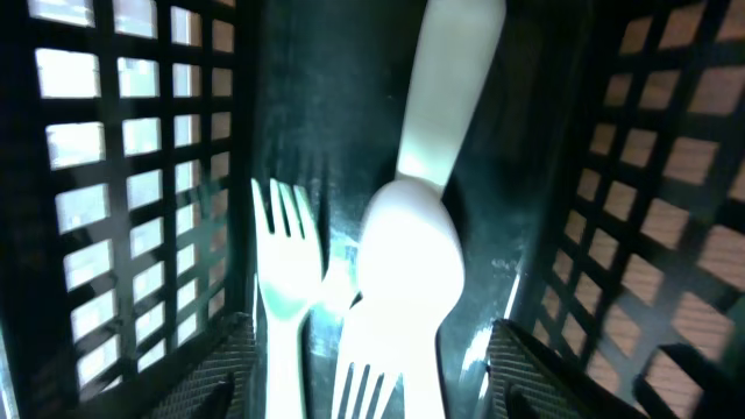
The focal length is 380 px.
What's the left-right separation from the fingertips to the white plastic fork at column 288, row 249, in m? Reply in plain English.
The lateral shift required before the jaws line up with the white plastic fork at column 288, row 249 is 0.029 m left.
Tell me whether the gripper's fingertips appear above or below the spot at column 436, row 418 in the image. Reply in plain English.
In the image, the gripper's fingertips are above the spot at column 436, row 418.
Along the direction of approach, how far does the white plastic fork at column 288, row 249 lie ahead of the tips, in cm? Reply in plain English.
Along the gripper's pointing direction, the white plastic fork at column 288, row 249 lies ahead of the fingertips by 4.3 cm.
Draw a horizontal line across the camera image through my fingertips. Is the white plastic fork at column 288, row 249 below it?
No.
